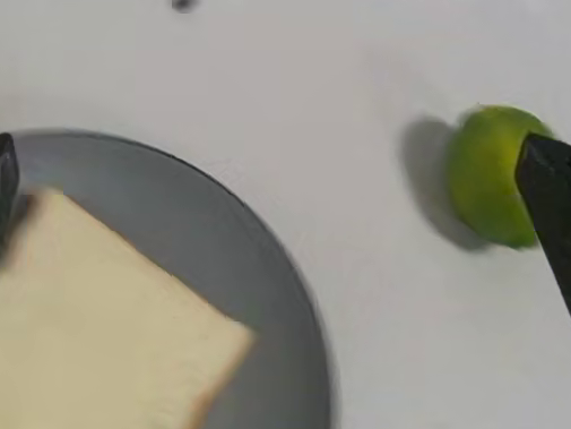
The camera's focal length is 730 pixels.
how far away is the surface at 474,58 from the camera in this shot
51.1 centimeters.
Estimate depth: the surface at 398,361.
38.9 centimeters.
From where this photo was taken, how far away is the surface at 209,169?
39.2 centimeters.
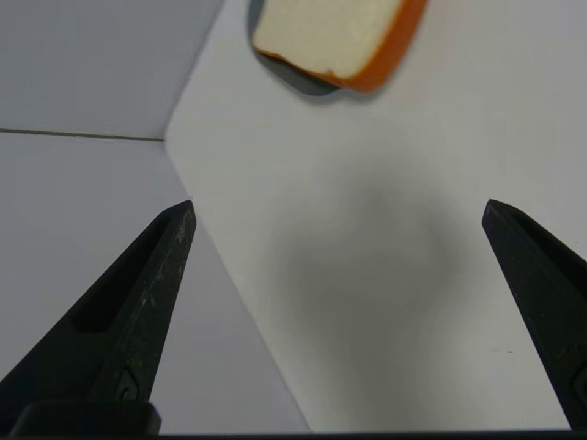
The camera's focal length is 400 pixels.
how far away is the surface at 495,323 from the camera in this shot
23.4 centimeters.
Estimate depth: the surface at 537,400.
22.1 centimeters.
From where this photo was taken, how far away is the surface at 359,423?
31.4 centimeters.
